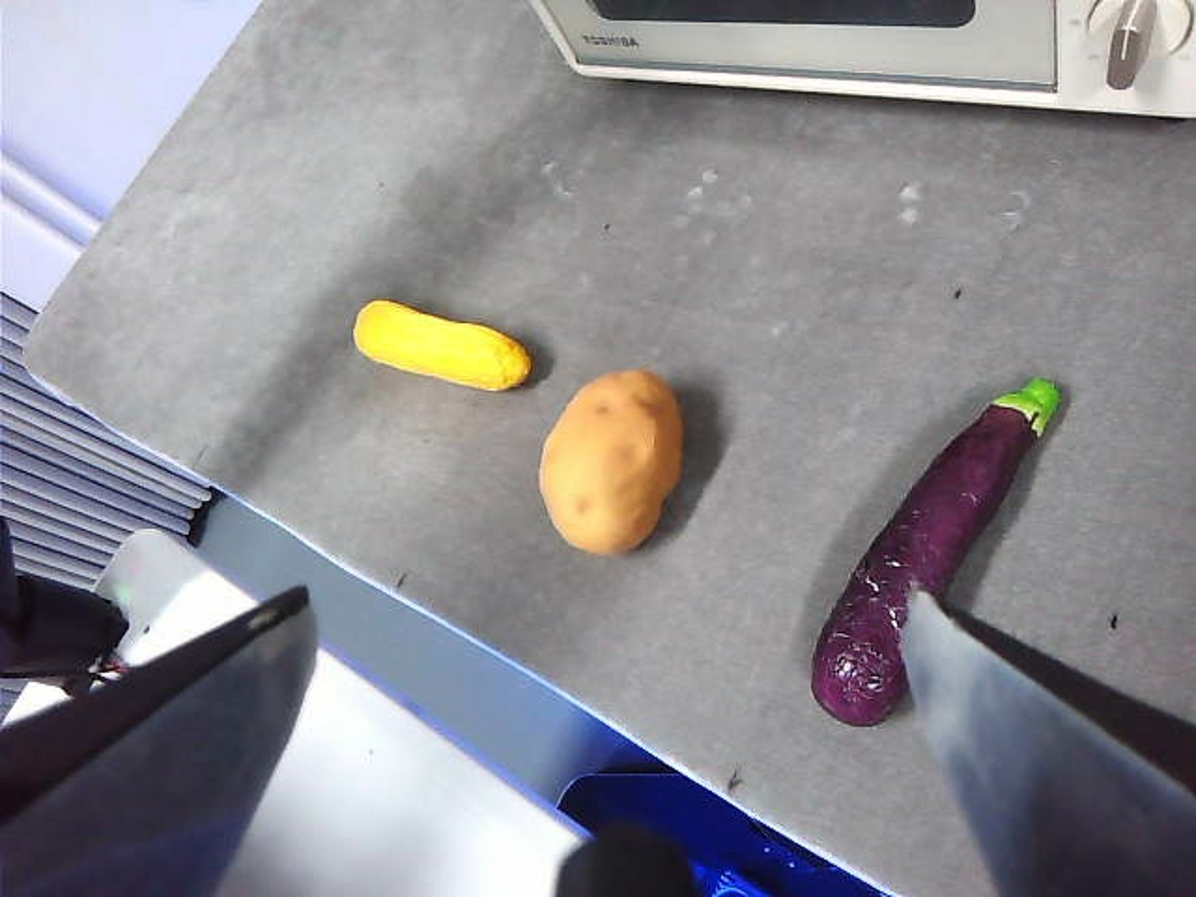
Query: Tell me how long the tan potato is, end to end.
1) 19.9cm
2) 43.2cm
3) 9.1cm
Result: 3
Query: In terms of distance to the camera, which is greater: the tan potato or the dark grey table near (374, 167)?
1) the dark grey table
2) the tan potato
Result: 1
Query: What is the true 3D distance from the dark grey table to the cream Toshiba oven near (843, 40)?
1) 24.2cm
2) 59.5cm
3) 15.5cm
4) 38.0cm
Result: 4
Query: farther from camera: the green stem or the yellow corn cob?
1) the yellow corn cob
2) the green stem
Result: 1
